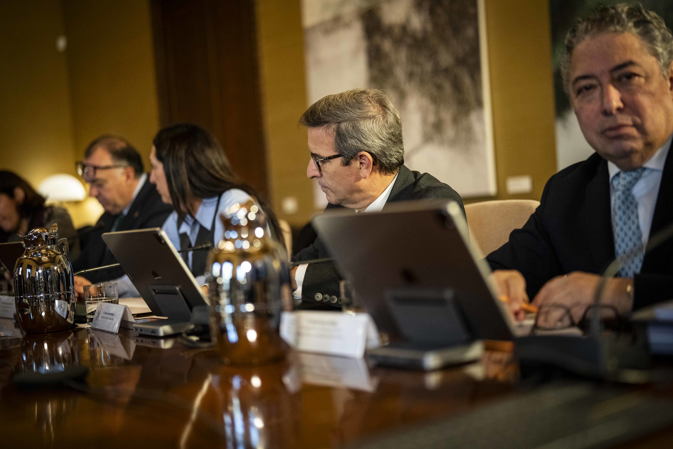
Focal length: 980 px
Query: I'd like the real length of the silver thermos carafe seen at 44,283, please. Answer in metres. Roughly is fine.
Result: Roughly 0.2 m.
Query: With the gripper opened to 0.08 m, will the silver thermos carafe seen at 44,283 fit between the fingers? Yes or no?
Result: no
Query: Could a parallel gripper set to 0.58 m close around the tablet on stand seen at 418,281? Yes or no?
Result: yes
